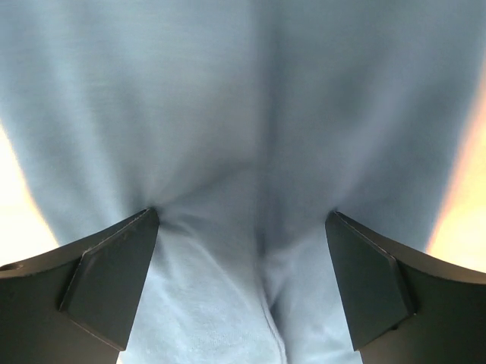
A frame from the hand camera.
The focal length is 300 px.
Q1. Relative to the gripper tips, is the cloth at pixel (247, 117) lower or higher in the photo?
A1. higher

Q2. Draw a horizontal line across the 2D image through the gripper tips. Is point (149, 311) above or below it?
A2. below

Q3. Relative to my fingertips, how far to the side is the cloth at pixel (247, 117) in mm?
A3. right 4

